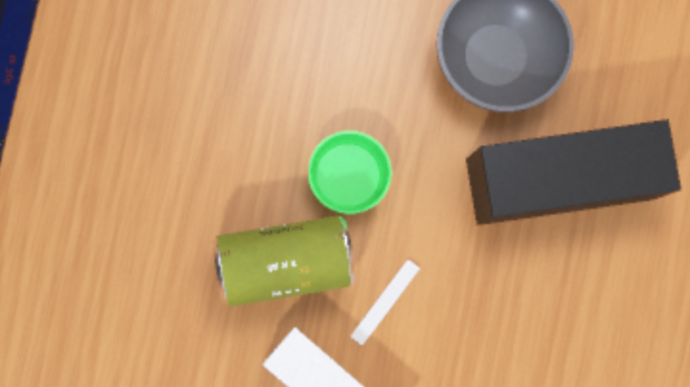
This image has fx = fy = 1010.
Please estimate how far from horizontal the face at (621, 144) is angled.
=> 0°
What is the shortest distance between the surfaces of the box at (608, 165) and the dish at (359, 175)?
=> 3 inches
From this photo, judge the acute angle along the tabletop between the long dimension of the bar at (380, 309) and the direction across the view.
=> 53°
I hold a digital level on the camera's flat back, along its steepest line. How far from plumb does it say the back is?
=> 80°
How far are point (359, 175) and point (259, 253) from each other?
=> 5 inches
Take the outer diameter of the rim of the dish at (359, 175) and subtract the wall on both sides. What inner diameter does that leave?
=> 3 inches
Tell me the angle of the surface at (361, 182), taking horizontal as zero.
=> 0°
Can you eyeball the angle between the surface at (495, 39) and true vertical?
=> 90°
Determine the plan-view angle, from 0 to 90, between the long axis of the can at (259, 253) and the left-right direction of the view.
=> 10°
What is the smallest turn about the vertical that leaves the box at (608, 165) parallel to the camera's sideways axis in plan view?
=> 9°
